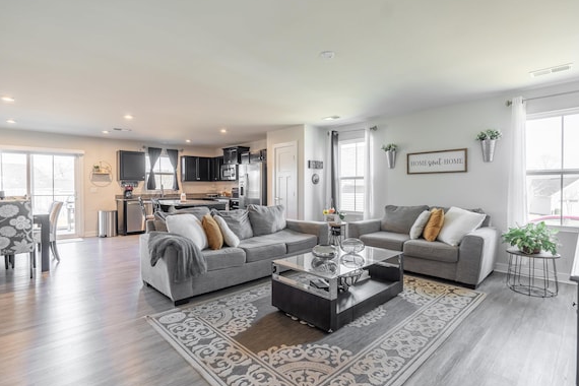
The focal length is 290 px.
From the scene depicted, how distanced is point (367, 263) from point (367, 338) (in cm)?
76

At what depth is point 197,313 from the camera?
2745 millimetres

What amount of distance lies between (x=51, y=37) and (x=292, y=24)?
2038 millimetres

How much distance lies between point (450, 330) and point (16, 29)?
431 cm

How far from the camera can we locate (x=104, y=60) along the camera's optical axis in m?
2.99

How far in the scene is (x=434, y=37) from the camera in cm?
258

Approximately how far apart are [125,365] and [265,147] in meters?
6.56

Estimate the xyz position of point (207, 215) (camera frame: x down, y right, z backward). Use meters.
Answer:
(0.29, -1.01, -3.64)

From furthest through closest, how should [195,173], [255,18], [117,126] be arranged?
[195,173], [117,126], [255,18]

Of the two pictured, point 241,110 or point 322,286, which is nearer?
point 322,286

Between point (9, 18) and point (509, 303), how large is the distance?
5085 mm

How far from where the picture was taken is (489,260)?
371 cm

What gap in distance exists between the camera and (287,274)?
3.79m

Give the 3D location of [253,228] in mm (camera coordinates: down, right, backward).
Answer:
(528, -538, -4371)

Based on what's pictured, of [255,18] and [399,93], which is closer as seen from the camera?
[255,18]

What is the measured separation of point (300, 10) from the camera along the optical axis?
219 cm

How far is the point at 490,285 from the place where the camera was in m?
3.55

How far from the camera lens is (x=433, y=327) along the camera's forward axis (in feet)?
8.07

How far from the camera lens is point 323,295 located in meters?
2.39

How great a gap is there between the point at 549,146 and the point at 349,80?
2879 millimetres

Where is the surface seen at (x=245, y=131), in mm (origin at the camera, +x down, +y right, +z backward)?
(-1423, -1030, -6902)

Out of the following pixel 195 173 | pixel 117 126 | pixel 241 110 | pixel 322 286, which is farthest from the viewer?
pixel 195 173

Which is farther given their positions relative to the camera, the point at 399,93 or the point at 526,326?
the point at 399,93
